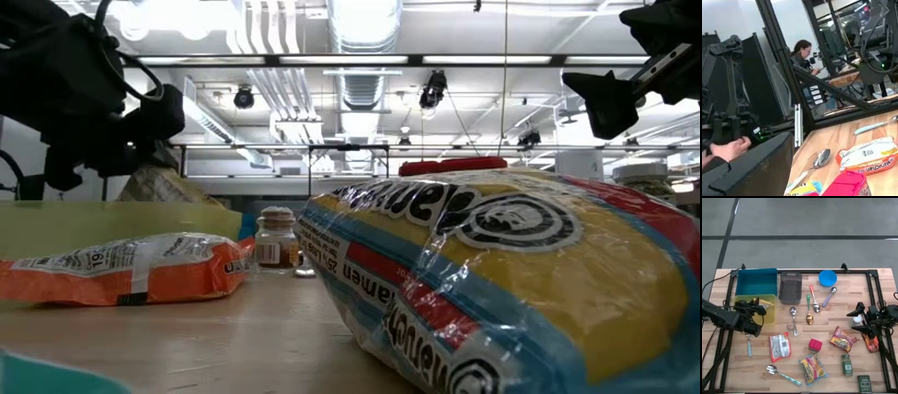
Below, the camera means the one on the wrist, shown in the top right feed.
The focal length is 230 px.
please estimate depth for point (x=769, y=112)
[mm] approximately 3913 mm
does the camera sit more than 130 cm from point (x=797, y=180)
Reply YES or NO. NO
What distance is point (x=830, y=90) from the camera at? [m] approximately 0.811 m
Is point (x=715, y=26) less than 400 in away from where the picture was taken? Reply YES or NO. YES
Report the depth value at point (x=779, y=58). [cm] approximately 82.3 cm
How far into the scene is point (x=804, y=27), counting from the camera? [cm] approximately 376.4 cm
